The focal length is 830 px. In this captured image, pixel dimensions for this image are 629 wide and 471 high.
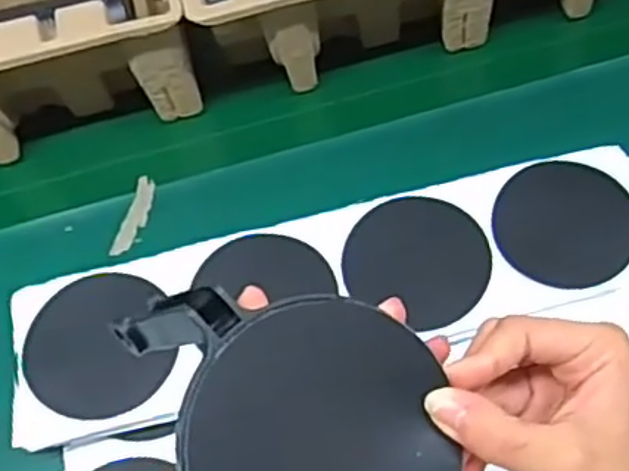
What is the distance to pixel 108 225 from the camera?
61.3 centimetres

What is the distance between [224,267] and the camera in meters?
0.547

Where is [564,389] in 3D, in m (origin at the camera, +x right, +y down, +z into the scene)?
(0.099, 0.060, 0.313)

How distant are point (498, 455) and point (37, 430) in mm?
341

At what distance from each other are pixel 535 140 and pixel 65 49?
34.0 cm

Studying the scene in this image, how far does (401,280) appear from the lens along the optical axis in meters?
0.521

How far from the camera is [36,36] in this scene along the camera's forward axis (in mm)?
571

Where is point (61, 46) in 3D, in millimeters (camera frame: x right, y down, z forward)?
(-158, -120, 566)

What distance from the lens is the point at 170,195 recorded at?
0.620 m

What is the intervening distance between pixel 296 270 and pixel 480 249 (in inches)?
4.67

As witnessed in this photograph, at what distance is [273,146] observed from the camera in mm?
666

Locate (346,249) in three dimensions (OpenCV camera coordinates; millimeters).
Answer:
(23, 10, 532)

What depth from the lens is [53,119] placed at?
0.675 meters

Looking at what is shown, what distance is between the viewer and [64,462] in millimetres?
529

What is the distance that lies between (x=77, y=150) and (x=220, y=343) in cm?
43.3

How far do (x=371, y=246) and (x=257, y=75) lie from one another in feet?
0.668

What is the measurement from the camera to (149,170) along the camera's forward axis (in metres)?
0.690
